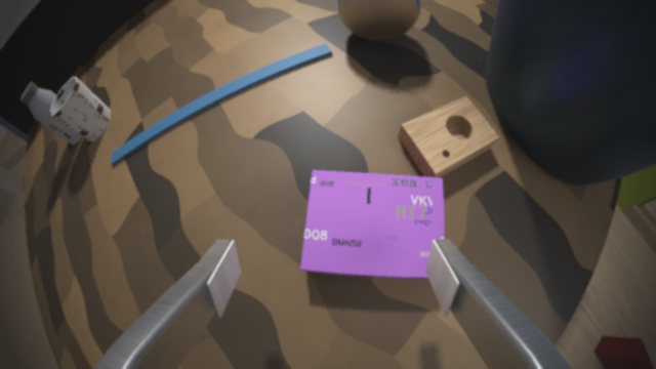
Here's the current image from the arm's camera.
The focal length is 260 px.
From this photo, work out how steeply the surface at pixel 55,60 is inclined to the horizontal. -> 90 deg
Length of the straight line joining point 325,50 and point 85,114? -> 31.2 centimeters
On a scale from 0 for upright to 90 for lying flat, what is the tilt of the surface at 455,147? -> 90 deg
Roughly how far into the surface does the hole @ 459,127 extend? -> 1.2 centimeters
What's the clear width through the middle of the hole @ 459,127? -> 2.4 centimeters
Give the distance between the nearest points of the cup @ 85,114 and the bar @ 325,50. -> 6.1 centimeters
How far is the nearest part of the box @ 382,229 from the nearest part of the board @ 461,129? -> 0.5 centimeters
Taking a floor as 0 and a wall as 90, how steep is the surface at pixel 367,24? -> 90 deg
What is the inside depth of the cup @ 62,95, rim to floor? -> 7.5 centimeters
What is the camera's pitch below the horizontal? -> 69 deg
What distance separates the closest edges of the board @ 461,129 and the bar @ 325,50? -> 12.0 centimeters
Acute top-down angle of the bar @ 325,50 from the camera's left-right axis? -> 24 deg
